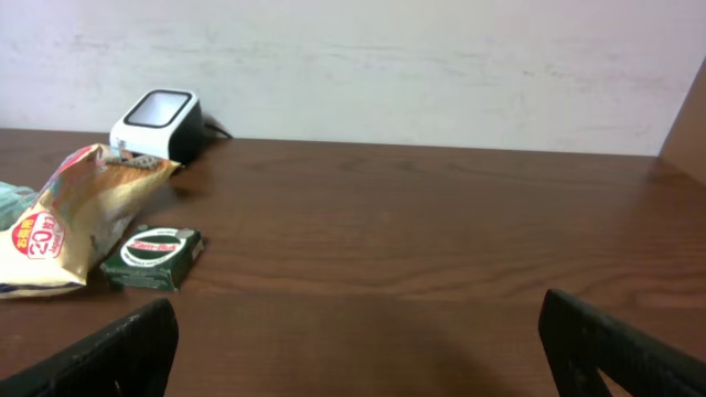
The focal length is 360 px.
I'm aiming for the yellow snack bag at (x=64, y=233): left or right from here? left
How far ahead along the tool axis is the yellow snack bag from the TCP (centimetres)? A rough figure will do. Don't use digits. seventeen centimetres
